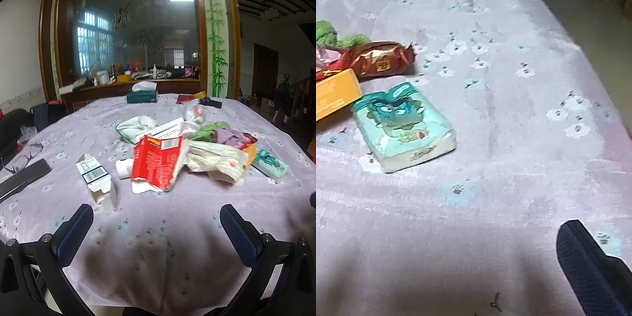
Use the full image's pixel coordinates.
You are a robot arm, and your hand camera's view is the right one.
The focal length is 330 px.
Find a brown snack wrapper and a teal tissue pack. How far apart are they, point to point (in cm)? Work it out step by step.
Brown snack wrapper: at (382, 60), depth ≈ 29.8 cm
Teal tissue pack: at (406, 127), depth ≈ 22.3 cm
Offset in the image plane ≈ 6.9 cm
Depth offset = 29.8 - 22.3 = 7.5 cm
Distance = sqrt(offset in the image plane^2 + depth offset^2) = sqrt(6.9^2 + 7.5^2) = 10.2 cm
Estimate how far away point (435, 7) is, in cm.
48.9
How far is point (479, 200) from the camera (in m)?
0.194
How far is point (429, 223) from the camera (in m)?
0.182
